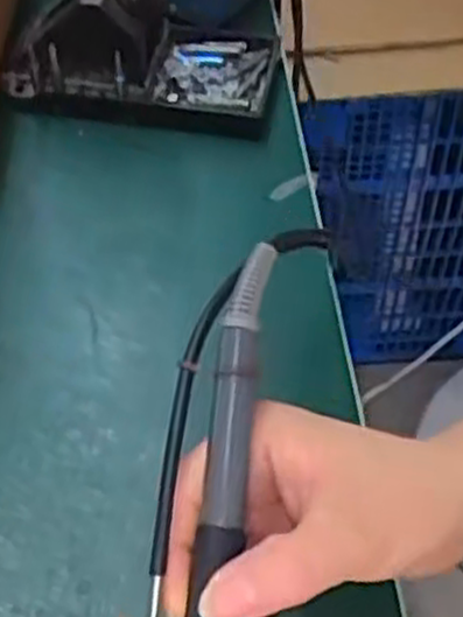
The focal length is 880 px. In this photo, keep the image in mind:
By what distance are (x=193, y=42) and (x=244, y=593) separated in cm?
36.9

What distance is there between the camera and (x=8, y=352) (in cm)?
41.3

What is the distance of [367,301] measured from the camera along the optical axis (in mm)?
1192

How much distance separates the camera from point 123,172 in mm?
485

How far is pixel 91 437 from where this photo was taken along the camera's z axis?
0.386 meters

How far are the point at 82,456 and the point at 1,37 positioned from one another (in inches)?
11.46

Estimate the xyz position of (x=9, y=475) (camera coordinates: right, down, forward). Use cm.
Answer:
(-9.7, 7.3, 37.6)

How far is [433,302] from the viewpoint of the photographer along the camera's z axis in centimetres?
121.6

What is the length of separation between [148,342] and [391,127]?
61.0cm

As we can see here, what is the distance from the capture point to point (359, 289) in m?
1.171

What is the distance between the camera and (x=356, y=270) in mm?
1090

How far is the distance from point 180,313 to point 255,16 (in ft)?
0.899

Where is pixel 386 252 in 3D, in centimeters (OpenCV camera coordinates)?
(18.2, -6.7, 106.7)

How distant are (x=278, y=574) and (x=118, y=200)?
10.48 inches

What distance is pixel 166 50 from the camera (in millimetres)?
533

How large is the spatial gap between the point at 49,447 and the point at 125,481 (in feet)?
0.128

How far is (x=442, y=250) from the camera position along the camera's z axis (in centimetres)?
107.0

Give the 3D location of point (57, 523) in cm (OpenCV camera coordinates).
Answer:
(-7.3, 9.0, 36.3)
